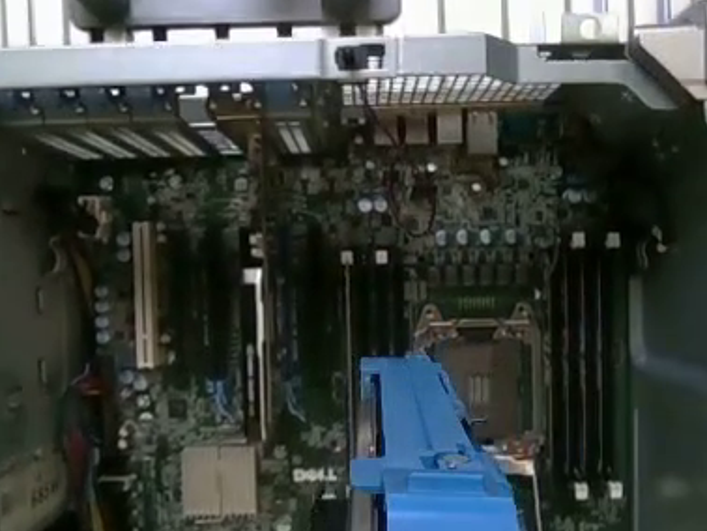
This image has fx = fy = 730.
<question>How much farther into the scene does the spot at pixel x=614, y=184 lie than the spot at pixel x=128, y=73 in centimeters?</question>
<answer>14.6</answer>
<question>How far away does the spot at pixel x=629, y=234 sit from the point where this was shot in centimeters?</question>
<answer>43.1</answer>
<question>the spot at pixel x=631, y=290 further than 70 centimetres from cam
(yes/no)</question>
<answer>No.</answer>
<question>If I drew a straight line from the spot at pixel x=128, y=73 to the spot at pixel x=100, y=507, how long would it be in centimeters?</question>
<answer>22.3</answer>
<question>What's the distance to the spot at pixel x=100, y=507 from the camera position in centimeters?</question>
<answer>37.6</answer>
<question>What distance separates the spot at pixel x=603, y=311 from the camera in centimeters?</question>
<answer>44.1</answer>
<question>Length of the straight line joining the spot at pixel x=631, y=290 and the spot at pixel x=603, y=311 in centimeters?</question>
<answer>2.1</answer>
